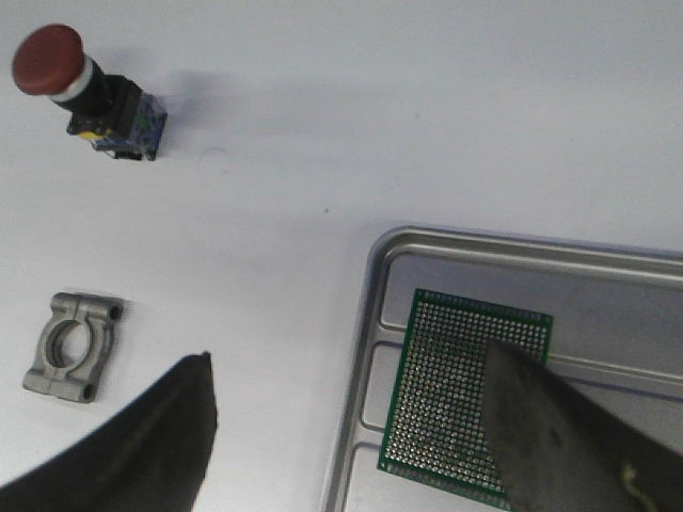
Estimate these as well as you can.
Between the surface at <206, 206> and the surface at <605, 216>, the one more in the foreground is the surface at <605, 216>.
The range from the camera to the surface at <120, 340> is 0.281 metres.
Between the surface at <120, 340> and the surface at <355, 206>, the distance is 0.144 metres.
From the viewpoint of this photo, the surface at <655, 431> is 0.206 metres away.
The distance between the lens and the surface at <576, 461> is 0.075 metres.
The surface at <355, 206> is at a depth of 0.272 metres.
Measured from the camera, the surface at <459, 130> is 0.271 metres away.
